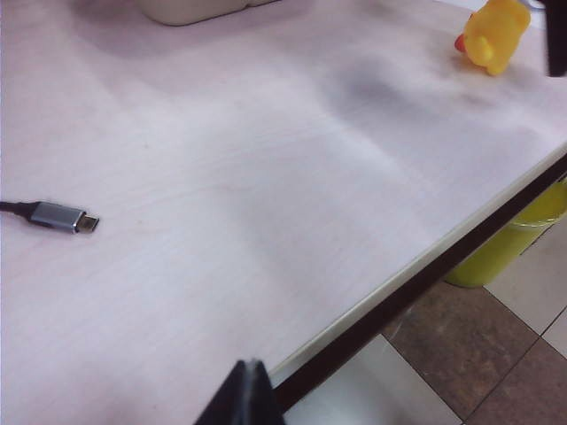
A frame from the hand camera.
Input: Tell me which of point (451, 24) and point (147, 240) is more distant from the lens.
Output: Point (451, 24)
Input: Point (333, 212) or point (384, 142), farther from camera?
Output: Point (384, 142)
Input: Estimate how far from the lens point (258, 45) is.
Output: 29.3 centimetres
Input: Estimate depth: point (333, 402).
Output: 83.9 centimetres
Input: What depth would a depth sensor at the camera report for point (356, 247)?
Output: 19.0 centimetres
